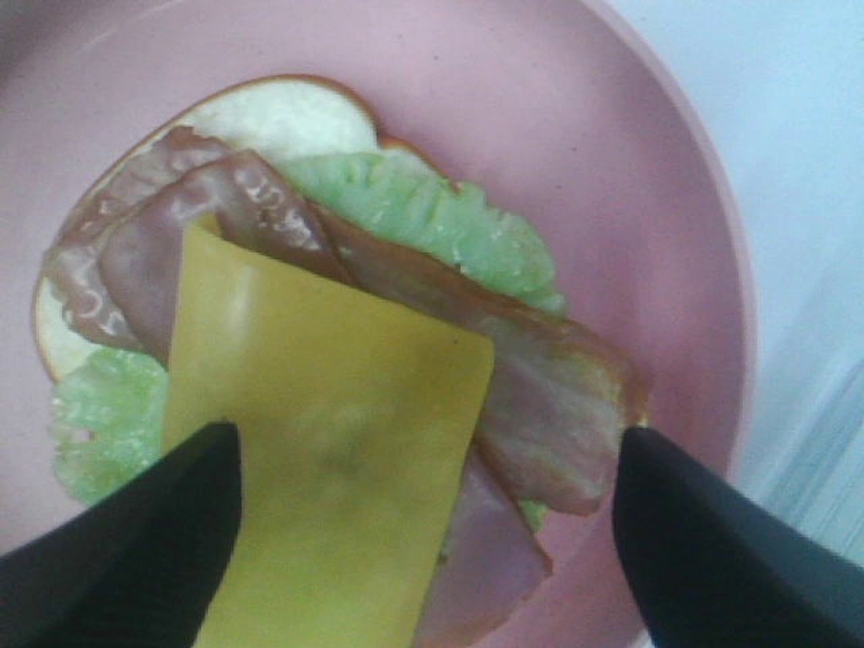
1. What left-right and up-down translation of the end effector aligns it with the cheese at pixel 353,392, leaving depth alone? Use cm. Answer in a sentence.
Shift it 1.5cm to the left and 1.0cm up.
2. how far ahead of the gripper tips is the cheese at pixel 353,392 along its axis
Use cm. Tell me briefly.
Estimated 1.3cm.
